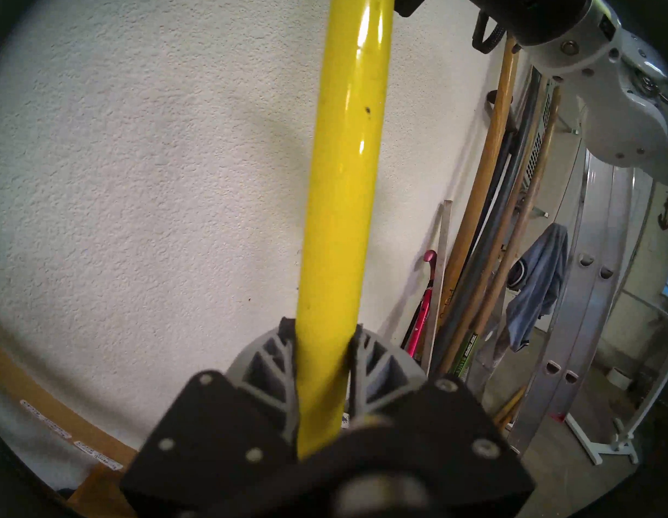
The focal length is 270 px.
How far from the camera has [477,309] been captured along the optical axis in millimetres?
755

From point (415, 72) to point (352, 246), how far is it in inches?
15.56

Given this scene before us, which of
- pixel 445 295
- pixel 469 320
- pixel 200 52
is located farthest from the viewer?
pixel 469 320

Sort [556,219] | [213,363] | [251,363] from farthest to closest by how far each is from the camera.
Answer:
[556,219] → [213,363] → [251,363]

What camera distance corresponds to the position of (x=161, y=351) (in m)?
0.264

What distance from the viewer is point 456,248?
612 millimetres

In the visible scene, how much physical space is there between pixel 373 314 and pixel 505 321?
91.7 cm

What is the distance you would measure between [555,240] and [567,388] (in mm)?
678

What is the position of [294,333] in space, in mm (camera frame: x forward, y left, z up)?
(116, 17, -33)

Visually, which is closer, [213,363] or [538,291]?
[213,363]

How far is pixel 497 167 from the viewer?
2.365ft

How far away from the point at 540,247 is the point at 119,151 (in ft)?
4.605

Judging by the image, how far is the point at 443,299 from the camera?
0.614m

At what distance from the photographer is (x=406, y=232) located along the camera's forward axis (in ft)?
1.788

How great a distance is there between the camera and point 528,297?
1077 millimetres

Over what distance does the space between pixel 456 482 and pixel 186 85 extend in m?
0.270

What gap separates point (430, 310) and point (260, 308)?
408mm

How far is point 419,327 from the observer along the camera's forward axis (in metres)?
0.585

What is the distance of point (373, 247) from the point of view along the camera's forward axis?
18.82 inches

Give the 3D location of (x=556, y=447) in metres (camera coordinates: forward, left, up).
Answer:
(0.942, -1.020, -0.859)

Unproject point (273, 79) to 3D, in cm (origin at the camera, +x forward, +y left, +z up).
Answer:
(23.2, 5.7, 16.9)

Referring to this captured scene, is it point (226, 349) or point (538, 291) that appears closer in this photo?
point (226, 349)

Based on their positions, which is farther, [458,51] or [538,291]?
[538,291]
